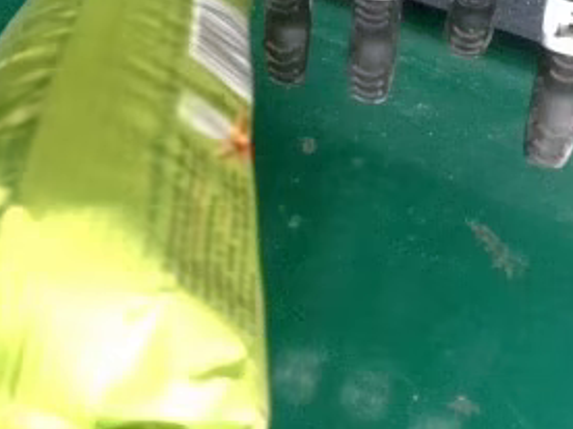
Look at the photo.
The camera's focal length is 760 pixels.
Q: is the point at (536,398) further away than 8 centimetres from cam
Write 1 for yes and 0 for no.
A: 1
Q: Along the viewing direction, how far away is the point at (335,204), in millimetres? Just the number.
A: 175
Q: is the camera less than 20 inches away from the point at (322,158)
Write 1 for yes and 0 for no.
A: 1
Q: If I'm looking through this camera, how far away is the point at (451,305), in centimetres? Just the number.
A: 15.1
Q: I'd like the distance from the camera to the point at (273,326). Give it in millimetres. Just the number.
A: 143
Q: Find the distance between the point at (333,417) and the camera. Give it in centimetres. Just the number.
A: 12.8
